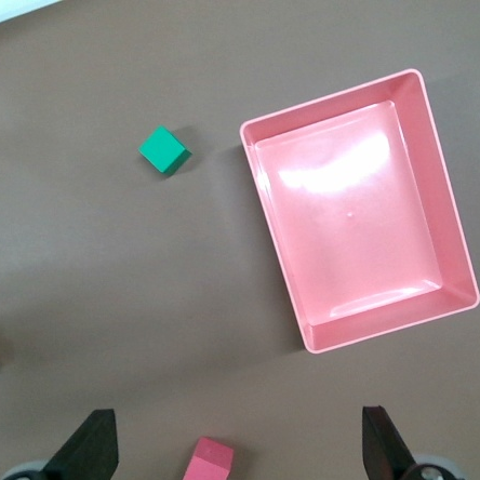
Question: Give your best guess for how wide the green cube seen at [168, 154] is. Use a full sentence.
Answer: Edge to edge, the green cube seen at [168, 154] spans 0.059m.

Question: the pink plastic tray seen at [349, 173] broader than 0.1m
(yes/no)
Answer: yes

